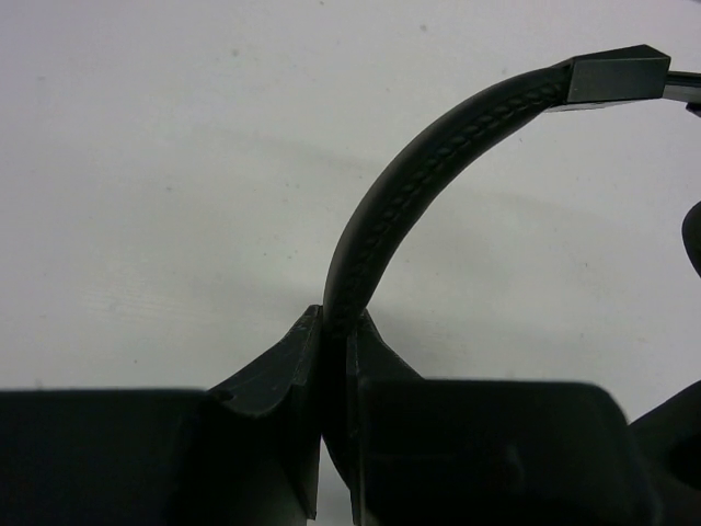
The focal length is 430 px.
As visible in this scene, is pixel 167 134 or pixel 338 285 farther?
pixel 167 134

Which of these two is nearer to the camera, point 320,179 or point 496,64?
point 320,179

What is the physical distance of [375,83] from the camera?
1.243 feet

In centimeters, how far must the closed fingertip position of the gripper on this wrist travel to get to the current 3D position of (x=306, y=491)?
6.8

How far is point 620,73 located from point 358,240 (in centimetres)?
7.5

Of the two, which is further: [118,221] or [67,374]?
[118,221]

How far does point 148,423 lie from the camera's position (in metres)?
0.03

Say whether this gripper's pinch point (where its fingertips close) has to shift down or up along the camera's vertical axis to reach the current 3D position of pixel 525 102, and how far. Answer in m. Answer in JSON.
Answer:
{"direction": "up", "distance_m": 0.056}

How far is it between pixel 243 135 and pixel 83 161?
0.12 m

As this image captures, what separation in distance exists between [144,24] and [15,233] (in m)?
0.19

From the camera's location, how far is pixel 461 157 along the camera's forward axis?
0.11 metres

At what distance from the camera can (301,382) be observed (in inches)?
3.34

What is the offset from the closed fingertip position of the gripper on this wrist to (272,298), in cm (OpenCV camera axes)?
(-5.3, 0.5, 16.3)

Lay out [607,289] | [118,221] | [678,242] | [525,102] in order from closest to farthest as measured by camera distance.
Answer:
[525,102], [118,221], [607,289], [678,242]

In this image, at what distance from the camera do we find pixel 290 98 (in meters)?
0.36

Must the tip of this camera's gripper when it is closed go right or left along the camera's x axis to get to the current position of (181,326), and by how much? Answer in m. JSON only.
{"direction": "left", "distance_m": 0.113}

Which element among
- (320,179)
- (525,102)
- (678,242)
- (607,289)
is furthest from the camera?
(678,242)

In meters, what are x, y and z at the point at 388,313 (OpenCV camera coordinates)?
(0.027, 0.035, 0.329)

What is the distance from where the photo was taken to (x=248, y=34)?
361mm

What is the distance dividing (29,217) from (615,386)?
0.47 metres

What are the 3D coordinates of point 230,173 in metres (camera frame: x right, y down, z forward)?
(-0.094, -0.073, 0.328)

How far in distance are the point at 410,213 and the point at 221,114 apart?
0.28 meters

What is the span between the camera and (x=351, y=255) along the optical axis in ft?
0.39

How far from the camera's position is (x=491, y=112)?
10.2cm

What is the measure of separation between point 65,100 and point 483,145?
1.097ft

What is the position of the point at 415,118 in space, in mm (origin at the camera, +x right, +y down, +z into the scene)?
(55, -133, 379)

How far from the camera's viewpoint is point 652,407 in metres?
0.36
